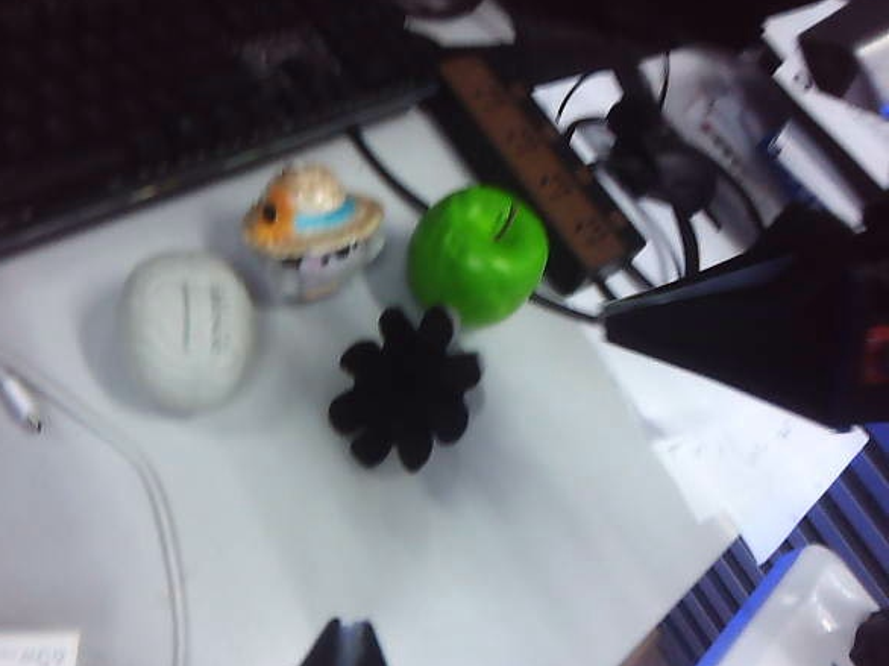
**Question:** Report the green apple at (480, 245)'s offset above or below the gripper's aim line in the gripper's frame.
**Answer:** down: 1.9 inches

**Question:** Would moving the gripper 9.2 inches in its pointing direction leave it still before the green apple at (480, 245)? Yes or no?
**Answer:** yes

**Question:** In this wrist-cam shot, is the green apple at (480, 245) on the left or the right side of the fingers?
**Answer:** right

